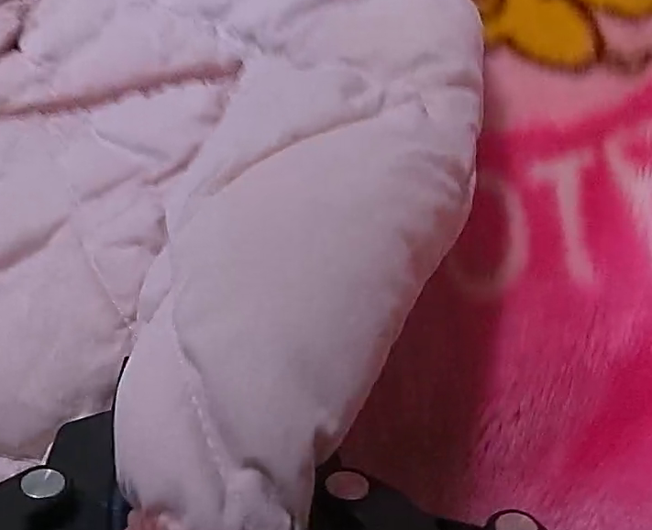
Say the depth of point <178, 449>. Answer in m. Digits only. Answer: 0.074
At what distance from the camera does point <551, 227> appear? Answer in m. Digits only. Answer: 0.159
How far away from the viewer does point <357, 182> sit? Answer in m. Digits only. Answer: 0.110
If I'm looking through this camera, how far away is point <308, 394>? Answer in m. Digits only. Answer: 0.083
